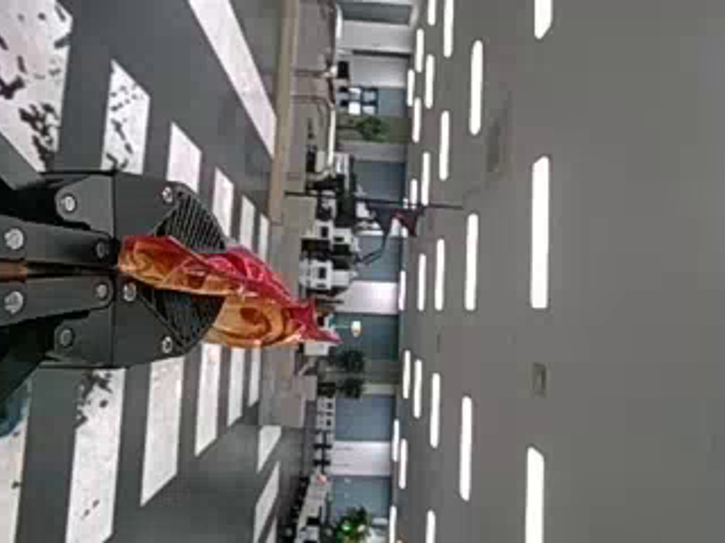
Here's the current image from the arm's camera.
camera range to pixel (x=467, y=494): 239.8 inches
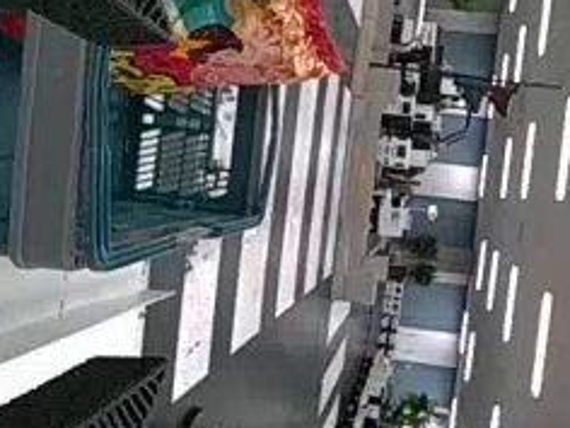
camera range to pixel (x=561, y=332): 209.1 inches
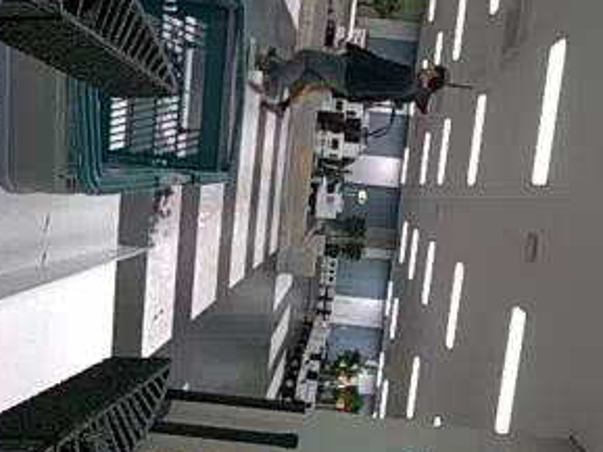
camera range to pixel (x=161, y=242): 103.0 inches
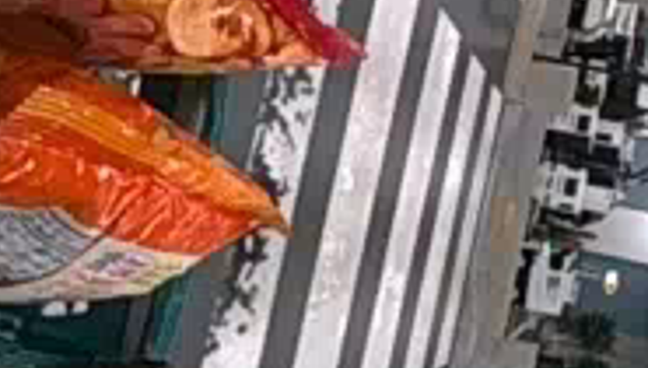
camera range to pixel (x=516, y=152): 264.8 inches
